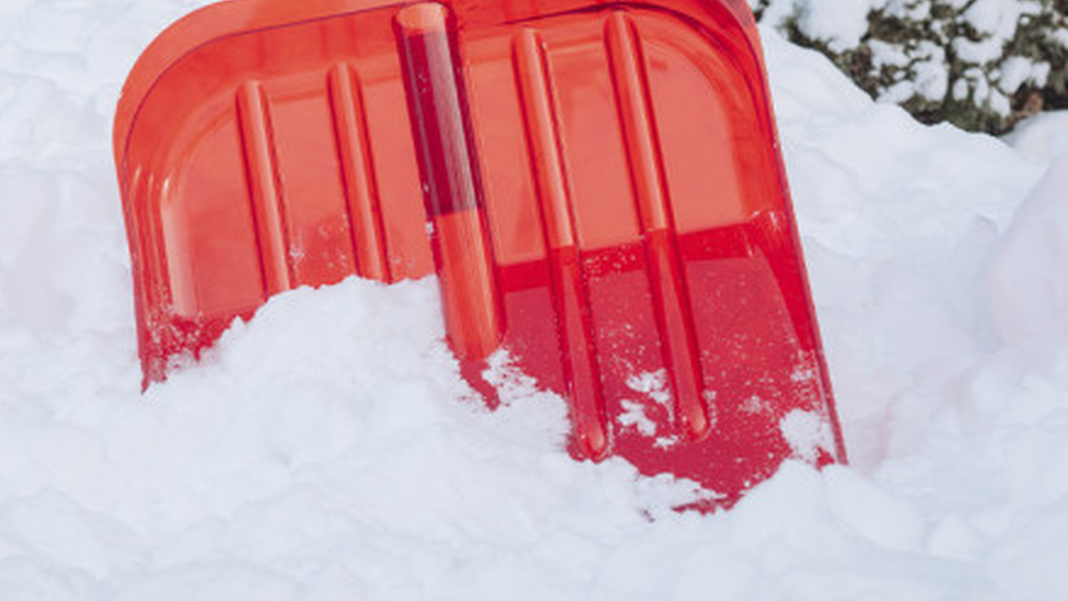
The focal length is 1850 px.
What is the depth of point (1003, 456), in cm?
113.6
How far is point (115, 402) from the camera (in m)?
1.248
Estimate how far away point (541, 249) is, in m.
1.294
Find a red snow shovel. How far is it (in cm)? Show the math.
Location: (502, 186)
Edges: (137, 76), (801, 281)
Span in pixels = sqrt((801 - 137)^2 + (281 - 76)^2) = 695 px
Real span: about 48.2 cm
Depth = focal length * real span / span in pixels = 1850 * 48.2 / 695 = 128.3 cm
